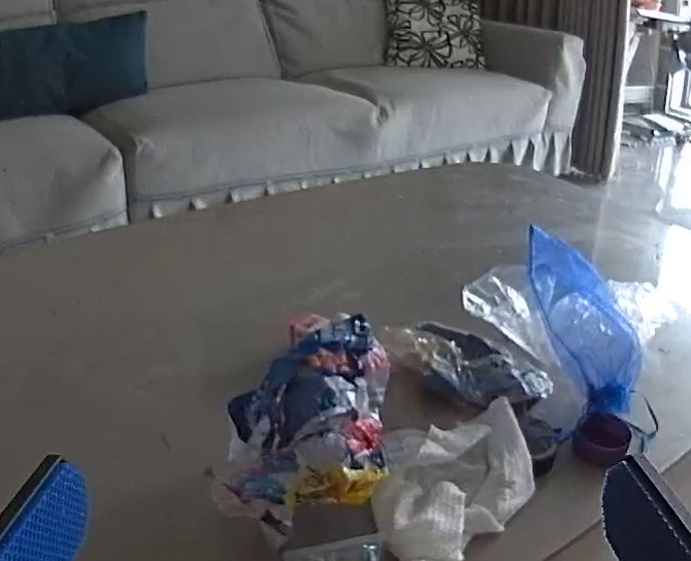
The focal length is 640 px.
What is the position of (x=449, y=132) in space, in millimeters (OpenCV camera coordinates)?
(323, -461, 1926)

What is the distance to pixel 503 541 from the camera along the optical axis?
15.00 inches

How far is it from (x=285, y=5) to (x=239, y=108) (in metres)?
0.757

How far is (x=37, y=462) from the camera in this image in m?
0.431

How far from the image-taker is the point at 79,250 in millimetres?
773

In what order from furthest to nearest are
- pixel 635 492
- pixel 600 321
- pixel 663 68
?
1. pixel 663 68
2. pixel 600 321
3. pixel 635 492

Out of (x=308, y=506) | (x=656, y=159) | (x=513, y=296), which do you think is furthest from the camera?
(x=656, y=159)

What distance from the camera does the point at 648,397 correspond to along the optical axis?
1.695 feet

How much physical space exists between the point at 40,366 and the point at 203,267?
243mm

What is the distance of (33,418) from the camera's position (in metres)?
0.475

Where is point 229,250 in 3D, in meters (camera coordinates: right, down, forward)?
(-0.144, -0.038, 0.781)

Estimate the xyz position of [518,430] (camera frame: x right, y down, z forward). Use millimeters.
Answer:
(124, 107, 437)

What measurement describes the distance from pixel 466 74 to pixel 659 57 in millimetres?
2231

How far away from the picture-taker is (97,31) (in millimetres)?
1651

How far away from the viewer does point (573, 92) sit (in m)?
2.224

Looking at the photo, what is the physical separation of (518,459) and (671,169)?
9.403ft

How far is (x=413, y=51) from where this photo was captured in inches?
88.91

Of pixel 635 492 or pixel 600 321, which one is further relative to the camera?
pixel 600 321

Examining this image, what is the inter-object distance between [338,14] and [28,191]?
142.0cm

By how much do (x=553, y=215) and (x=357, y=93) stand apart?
1.080m

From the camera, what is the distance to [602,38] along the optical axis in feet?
7.298

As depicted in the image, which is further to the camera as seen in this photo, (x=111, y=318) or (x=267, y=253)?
(x=267, y=253)
